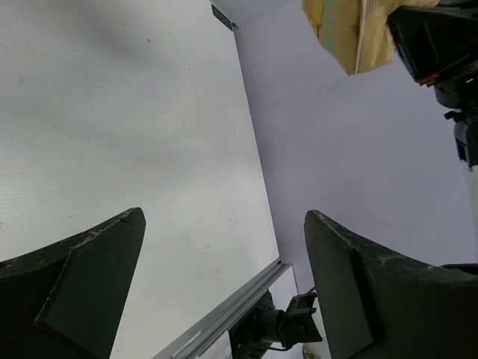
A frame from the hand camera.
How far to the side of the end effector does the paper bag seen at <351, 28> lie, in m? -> Right 0.12 metres
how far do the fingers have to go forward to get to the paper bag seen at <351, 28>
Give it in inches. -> 8 inches
